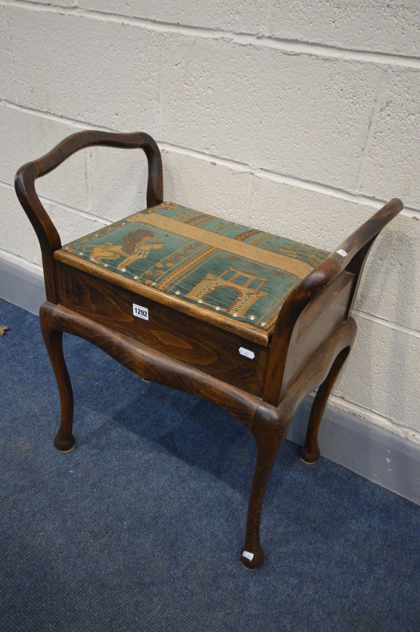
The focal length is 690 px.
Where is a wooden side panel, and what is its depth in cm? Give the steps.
Location: (165, 329)
Endpoints: (57, 280), (263, 375)
Span in pixels = √((263 - 57)² + (375 - 280)²) = 227 px
Actual span ≈ 42.7 cm
Depth = focal length × actual span / span in pixels = 690 × 42.7 / 227 = 129.8 cm
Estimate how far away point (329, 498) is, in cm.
162.4
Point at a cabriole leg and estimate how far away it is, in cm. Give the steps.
Location: (258, 490)
Endpoints: (248, 567), (270, 427)
Span in pixels = √((270 - 248)² + (567 - 427)²) = 142 px
Actual span ≈ 27.0 cm
Depth = focal length × actual span / span in pixels = 690 × 27.0 / 142 = 131.2 cm
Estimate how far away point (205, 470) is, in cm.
165.9
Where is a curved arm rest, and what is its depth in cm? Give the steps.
Location: (314, 287)
Endpoints: (263, 397), (393, 198)
Span in pixels = √((393 - 263)² + (397 - 198)²) = 238 px
Actual span ≈ 39.4 cm
Depth = focal length × actual span / span in pixels = 690 × 39.4 / 238 = 114.2 cm
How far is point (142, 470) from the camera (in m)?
1.64
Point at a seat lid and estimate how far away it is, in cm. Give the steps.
Location: (197, 265)
Endpoints: (55, 251), (296, 284)
Span in pixels = √((296 - 55)² + (284 - 251)²) = 243 px
Actual span ≈ 46.9 cm
Depth = focal length × actual span / span in pixels = 690 × 46.9 / 243 = 133.2 cm
